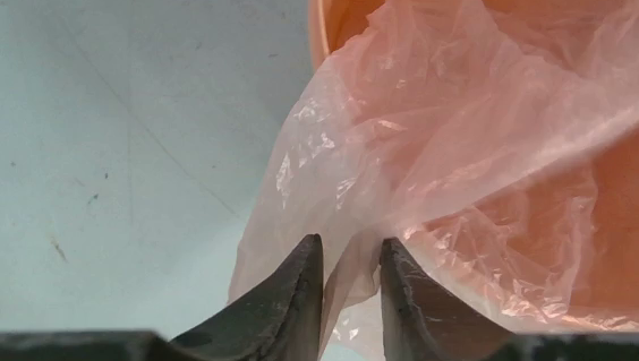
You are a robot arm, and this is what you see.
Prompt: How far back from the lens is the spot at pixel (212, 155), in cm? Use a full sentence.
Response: Relative to the camera, the spot at pixel (212, 155) sits at a depth of 41 centimetres.

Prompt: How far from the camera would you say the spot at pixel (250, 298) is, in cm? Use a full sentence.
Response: The distance between the lens and the spot at pixel (250, 298) is 10 centimetres.

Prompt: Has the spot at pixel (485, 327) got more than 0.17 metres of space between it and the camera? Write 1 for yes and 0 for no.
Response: 0

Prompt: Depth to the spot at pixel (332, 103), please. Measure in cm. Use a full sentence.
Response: The spot at pixel (332, 103) lies at roughly 15 centimetres from the camera.

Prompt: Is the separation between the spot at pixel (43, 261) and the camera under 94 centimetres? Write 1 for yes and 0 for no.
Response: 1

